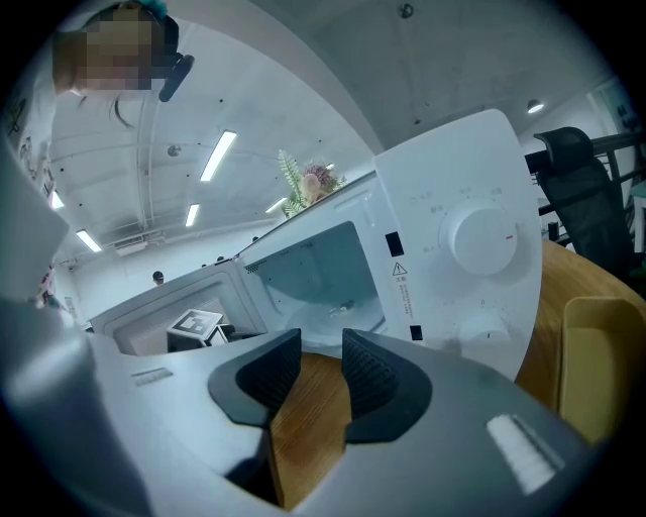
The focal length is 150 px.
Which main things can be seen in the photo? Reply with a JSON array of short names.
["white microwave", "black gripper fingers", "flowers", "black office chair", "yellow tray", "wooden table", "cube with a black and white pattern", "person", "ceiling lights"]

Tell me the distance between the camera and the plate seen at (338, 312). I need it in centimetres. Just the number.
33.6

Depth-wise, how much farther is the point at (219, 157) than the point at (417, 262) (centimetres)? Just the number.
180.1

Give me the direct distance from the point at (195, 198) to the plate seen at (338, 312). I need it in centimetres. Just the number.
442.1

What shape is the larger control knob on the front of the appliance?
Round

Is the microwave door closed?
No, it's open.

